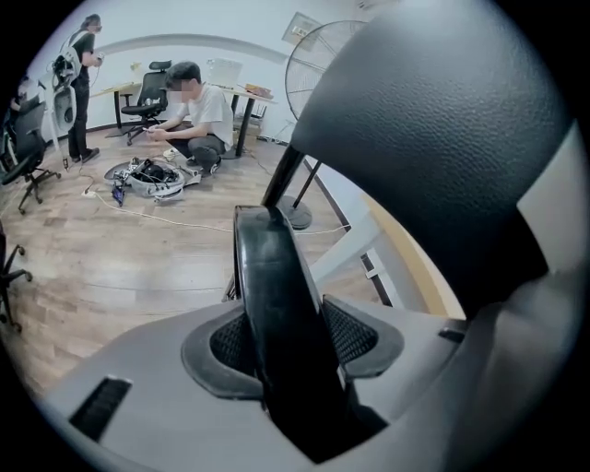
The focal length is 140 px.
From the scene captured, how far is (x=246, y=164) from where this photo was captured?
1.35 meters

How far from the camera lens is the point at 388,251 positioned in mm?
217

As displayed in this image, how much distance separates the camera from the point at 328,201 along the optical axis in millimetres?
1665

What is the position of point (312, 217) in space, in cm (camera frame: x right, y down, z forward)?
(19.3, -15.2, 135.6)

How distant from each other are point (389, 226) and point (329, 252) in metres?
0.18

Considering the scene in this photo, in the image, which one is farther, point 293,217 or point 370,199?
point 293,217

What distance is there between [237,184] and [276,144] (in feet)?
4.19

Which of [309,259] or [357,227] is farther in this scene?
[309,259]

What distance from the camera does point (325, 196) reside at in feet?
5.55

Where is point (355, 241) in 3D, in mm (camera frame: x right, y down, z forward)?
(138, 19, 295)

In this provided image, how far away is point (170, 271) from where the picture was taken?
594 mm

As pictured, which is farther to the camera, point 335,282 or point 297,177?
point 297,177

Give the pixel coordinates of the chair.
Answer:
(267, 267)

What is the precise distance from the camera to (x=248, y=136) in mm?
1739

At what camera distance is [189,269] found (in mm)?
652

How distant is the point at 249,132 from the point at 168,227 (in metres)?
1.90

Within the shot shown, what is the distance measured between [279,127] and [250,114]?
1144mm

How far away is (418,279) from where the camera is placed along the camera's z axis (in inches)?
6.35
